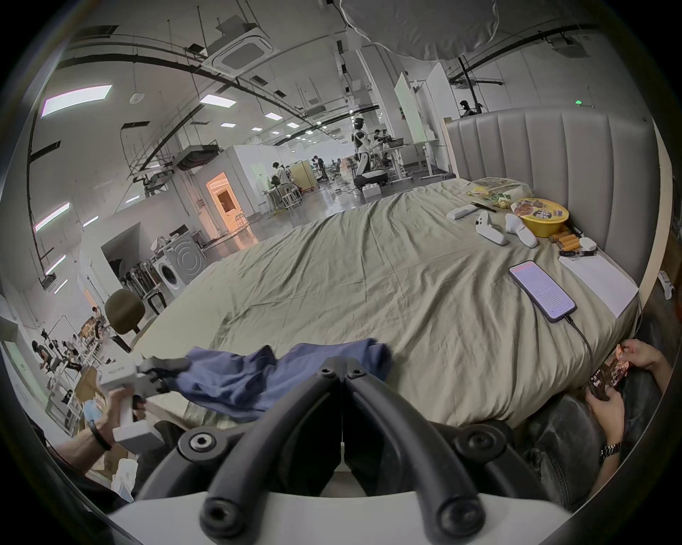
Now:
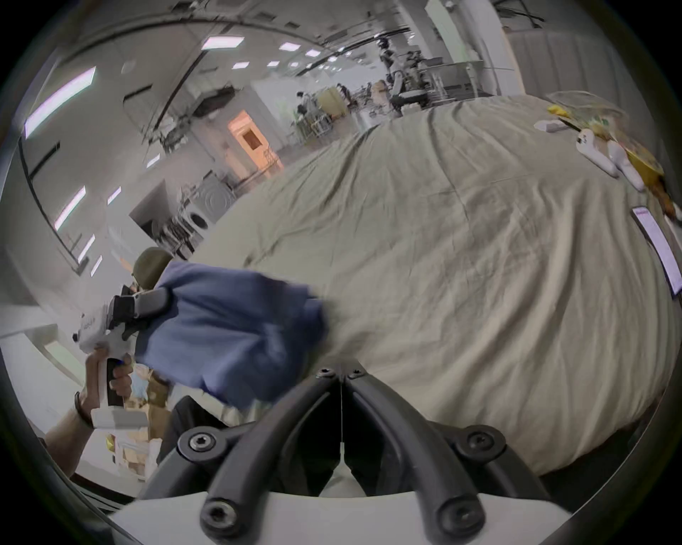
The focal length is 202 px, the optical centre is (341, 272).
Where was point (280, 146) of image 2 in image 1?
[252, 213]
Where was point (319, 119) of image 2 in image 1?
[289, 192]
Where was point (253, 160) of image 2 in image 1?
[225, 222]
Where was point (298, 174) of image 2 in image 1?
[266, 253]
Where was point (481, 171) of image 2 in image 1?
[387, 265]
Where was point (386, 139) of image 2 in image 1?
[334, 233]
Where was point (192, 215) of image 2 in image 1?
[163, 267]
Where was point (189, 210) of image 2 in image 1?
[161, 262]
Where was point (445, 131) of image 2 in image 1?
[376, 228]
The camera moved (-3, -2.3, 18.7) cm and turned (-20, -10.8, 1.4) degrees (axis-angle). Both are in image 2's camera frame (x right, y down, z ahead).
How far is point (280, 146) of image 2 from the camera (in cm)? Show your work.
Same point in image 1: (252, 213)
Lens distortion: too large to triangulate
Depth ≈ 592.3 cm
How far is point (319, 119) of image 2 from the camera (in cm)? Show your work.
Same point in image 1: (289, 192)
Lens distortion: too large to triangulate
Depth ≈ 470.9 cm
